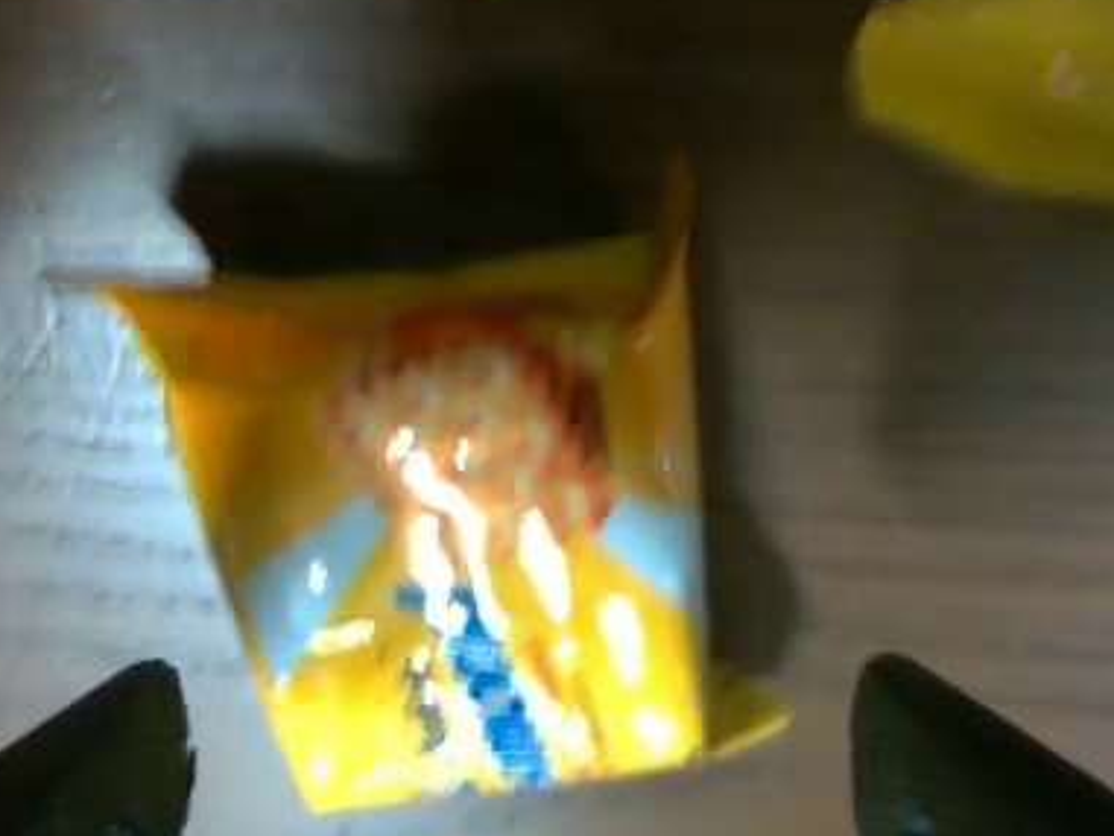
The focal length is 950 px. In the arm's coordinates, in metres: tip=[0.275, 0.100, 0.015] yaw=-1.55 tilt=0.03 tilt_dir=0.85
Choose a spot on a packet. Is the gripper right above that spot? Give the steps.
Packet: at (457, 565)
Spot straight below the gripper: (504, 713)
Gap right in the picture ≈ -0.005 m
Gap up in the picture ≈ 0.018 m
Picture right, in the arm's axes = (cos(yaw), sin(yaw)) = (cos(-1.55), sin(-1.55)) = (0.021, -1.000)
Picture up, in the arm's axes = (-sin(yaw), cos(yaw)) = (1.000, 0.021)
Move = gap right × picture right + gap up × picture up = -0.005 × (0.021, -1.000) + 0.018 × (1.000, 0.021) = (0.018, 0.005) m
Target = tip + move = (0.275, 0.100) + (0.018, 0.005) = (0.293, 0.105) m
Length of the move = √(0.018² + 0.005²) = 0.019 m
Lined up (within 0.02 m)? 0.019 < 0.02, so yes
